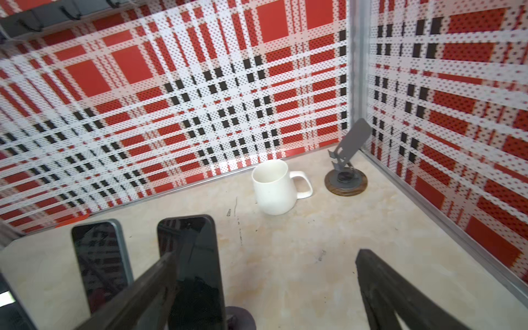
<question>Find the true width of the white mug. A rough figure will do.</question>
<answer>11 centimeters</answer>
<question>what depth is the phone @ column 98, row 238 at
A rough figure will do.</question>
<answer>23 centimeters</answer>
